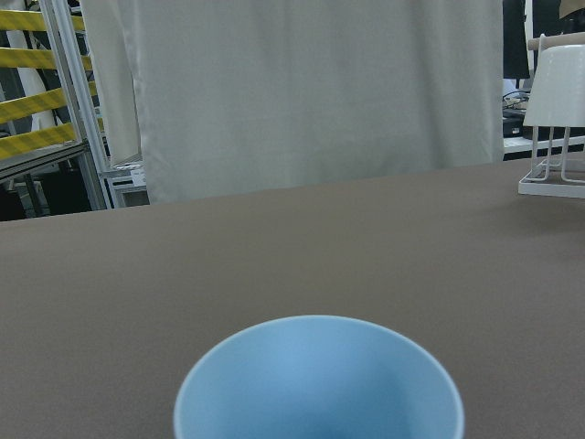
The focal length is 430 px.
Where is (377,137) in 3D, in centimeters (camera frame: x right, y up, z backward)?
(24.4, 24.4, -123.3)

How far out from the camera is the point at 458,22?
3.679ft

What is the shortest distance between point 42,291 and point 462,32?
114.9 centimetres

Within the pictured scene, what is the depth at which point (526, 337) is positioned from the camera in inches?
10.19

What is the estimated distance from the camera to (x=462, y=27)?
1125 mm

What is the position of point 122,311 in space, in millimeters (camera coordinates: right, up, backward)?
(-143, -75, -357)

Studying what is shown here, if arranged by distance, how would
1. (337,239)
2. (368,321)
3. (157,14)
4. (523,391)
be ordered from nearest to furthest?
(523,391), (368,321), (337,239), (157,14)

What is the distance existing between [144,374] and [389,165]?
1.084m

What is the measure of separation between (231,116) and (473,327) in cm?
104.0

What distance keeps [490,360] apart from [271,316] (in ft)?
0.493

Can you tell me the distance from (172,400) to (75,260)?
0.310 meters

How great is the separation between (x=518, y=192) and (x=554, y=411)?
14.48 inches

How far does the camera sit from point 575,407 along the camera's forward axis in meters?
0.204

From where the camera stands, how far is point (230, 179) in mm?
1252

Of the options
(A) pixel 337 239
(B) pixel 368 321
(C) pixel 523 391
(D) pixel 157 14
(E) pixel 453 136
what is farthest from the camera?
(E) pixel 453 136

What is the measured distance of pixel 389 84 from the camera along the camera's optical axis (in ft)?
3.900

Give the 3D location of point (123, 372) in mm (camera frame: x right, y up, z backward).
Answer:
(-110, -98, -277)

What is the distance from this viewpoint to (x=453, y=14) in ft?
3.662

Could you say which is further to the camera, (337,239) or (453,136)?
(453,136)

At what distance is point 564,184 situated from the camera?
493 millimetres

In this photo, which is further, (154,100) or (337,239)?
(154,100)

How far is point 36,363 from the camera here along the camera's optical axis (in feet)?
0.979
